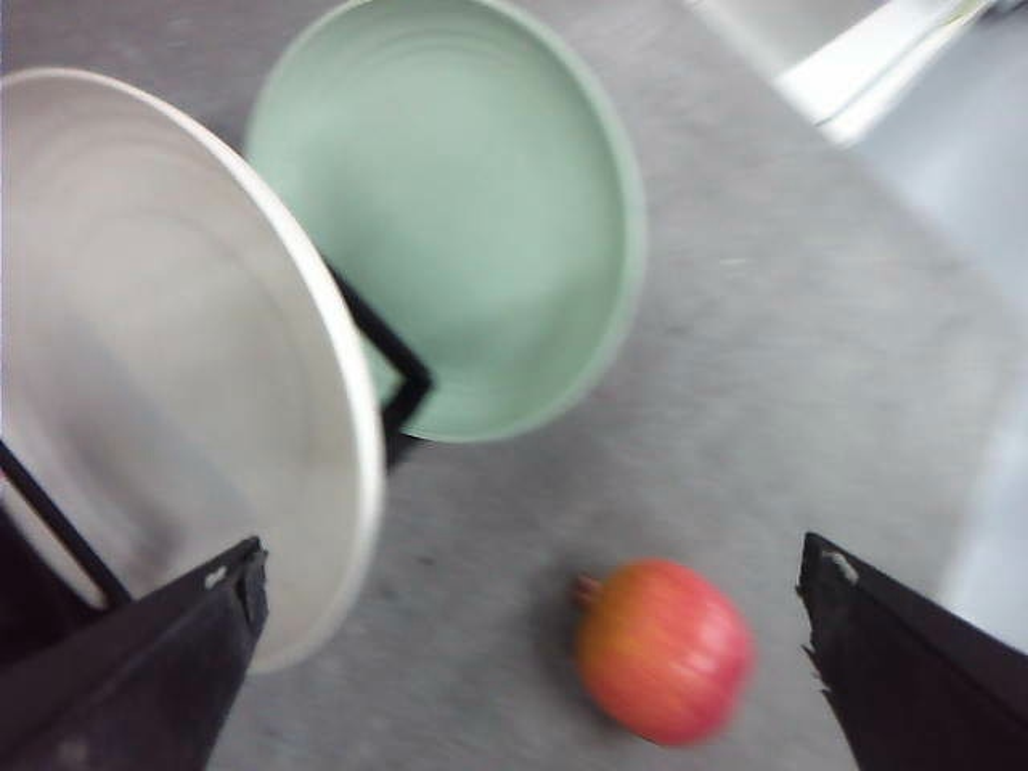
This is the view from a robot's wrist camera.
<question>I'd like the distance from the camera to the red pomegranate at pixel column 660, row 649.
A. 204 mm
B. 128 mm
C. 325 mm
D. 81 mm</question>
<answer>C</answer>
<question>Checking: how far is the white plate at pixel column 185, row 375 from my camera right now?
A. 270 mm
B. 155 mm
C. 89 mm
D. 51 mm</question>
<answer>A</answer>
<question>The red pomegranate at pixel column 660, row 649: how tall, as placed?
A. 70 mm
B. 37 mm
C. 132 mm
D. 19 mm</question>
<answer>A</answer>
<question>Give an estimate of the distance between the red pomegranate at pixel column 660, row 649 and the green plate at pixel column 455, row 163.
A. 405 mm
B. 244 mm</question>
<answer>B</answer>
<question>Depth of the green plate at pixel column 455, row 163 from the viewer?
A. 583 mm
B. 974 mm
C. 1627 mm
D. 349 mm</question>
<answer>D</answer>
